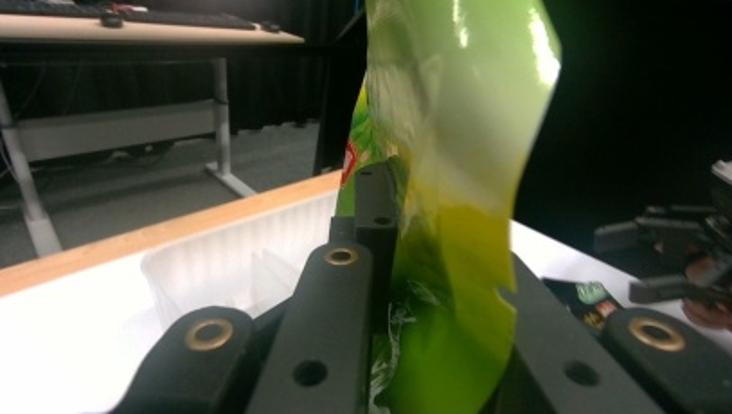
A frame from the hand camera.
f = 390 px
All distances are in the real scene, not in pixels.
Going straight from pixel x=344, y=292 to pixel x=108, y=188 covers 203cm.
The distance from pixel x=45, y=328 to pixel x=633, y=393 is 40cm.
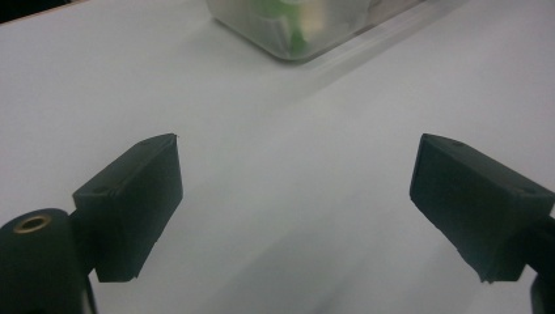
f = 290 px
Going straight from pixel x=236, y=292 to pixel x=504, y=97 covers 21cm.
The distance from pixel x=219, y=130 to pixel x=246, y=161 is 3cm.
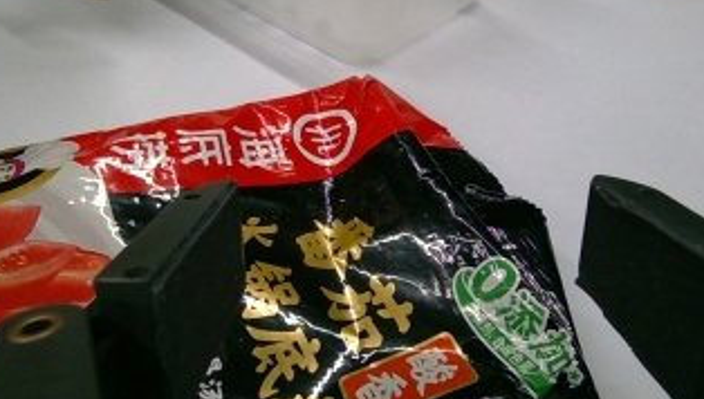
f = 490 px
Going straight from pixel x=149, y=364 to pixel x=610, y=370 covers 14cm.
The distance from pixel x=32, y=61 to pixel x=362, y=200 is 22cm.
